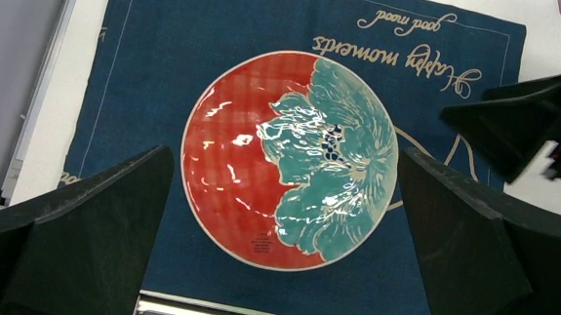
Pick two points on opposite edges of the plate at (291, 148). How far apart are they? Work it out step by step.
Real span ≈ 21.4 cm
Edge pixels: (289, 52), (289, 270)
Span in the image = 270 - 52 = 218 px
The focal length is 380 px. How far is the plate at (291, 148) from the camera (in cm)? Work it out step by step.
Distance from the camera = focal length × real span / span in the image = 380 × 21.4 / 218 = 37.3 cm
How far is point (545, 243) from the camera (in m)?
0.061
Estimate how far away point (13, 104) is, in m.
0.402
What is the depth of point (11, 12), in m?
0.371
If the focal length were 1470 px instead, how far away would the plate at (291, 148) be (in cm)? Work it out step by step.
Distance from the camera = focal length × real span / span in the image = 1470 × 21.4 / 218 = 144.3 cm
